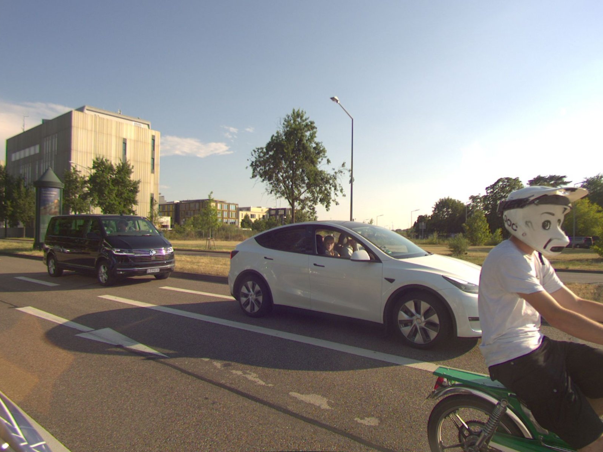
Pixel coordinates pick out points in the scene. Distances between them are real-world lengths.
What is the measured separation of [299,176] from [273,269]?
24111 mm

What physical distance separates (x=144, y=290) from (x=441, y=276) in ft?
24.7

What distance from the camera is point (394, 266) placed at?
4891 mm

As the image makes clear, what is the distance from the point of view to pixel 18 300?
27.3 ft

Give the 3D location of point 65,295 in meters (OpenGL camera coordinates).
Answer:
(-5.45, -1.56, -8.75)

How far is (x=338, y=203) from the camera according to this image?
28.9 metres

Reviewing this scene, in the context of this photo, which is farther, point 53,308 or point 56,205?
point 56,205

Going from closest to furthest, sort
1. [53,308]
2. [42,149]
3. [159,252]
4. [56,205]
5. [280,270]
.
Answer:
1. [280,270]
2. [53,308]
3. [159,252]
4. [56,205]
5. [42,149]

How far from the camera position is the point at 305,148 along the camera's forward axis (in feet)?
87.9

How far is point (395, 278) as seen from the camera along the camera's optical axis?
477 cm

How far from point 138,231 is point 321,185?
1699 cm

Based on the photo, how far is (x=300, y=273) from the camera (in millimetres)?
5700

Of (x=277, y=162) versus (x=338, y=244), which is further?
(x=277, y=162)

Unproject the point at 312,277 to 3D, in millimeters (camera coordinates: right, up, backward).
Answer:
(174, -738, -5551)

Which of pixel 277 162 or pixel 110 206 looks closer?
pixel 277 162

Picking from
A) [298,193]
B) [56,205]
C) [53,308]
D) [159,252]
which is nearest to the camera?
[53,308]

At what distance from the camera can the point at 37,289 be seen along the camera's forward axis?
31.9 feet

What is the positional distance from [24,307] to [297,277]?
5.65 meters

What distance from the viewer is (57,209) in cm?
2471

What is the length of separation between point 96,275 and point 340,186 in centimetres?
2112

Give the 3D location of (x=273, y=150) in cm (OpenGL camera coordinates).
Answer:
(-202, 535, -2751)

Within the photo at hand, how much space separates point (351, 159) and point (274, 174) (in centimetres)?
795

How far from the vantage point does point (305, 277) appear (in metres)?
5.64
